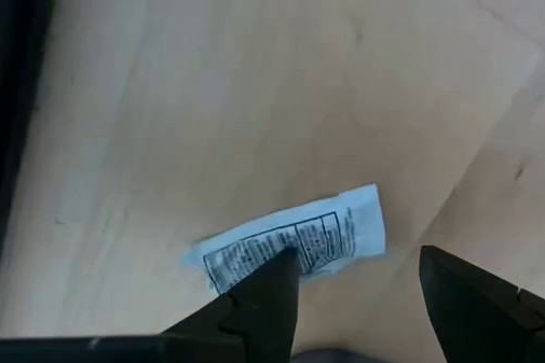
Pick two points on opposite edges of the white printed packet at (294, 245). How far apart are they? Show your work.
Physical size ≈ 5.5 cm
Endpoints: (205, 272), (382, 220)
Size in pixels = √((382 - 205)² + (272 - 220)²) = 184 px
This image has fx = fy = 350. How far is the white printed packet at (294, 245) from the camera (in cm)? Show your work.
Distance from the camera = focal length × physical size / size in pixels = 350 × 5.5 / 184 = 10.5 cm
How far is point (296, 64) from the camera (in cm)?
8.4
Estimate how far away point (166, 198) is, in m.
0.10
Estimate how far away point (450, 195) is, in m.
0.10
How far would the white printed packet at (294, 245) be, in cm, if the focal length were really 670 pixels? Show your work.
Distance from the camera = focal length × physical size / size in pixels = 670 × 5.5 / 184 = 20.0 cm
